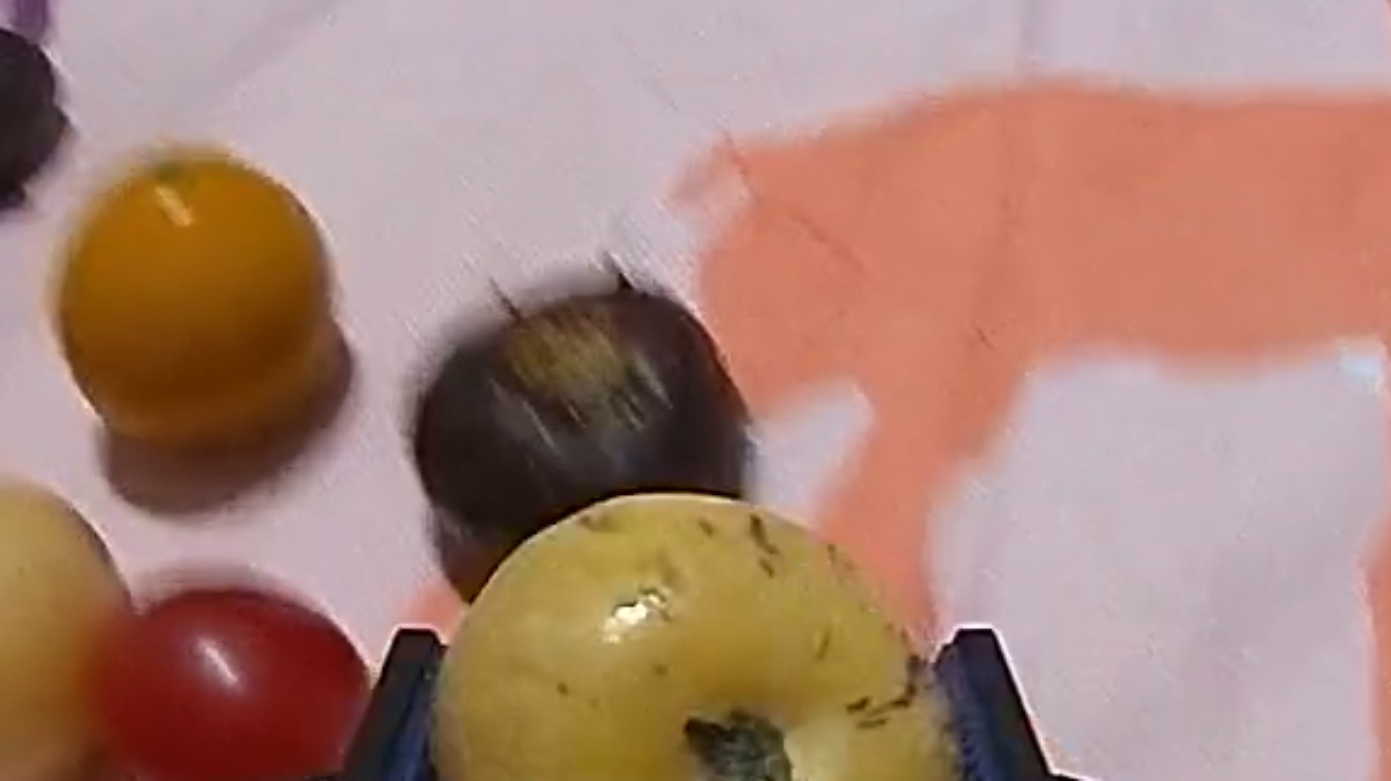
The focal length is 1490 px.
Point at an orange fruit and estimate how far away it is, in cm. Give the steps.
Position in the image: (194, 291)
Edge pixels: (153, 152), (237, 458)
Apparent size = √((237 - 153)² + (458 - 152)²) = 317 px
Physical size ≈ 4.0 cm
Depth = focal length × physical size / apparent size = 1490 × 4.0 / 317 = 18.8 cm
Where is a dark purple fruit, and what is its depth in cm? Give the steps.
Position in the image: (584, 414)
Edge pixels: (416, 477), (721, 359)
Apparent size = √((721 - 416)² + (477 - 359)²) = 327 px
Physical size ≈ 3.7 cm
Depth = focal length × physical size / apparent size = 1490 × 3.7 / 327 = 16.9 cm
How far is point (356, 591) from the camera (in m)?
0.174
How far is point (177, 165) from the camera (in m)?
0.179
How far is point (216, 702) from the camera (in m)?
0.140
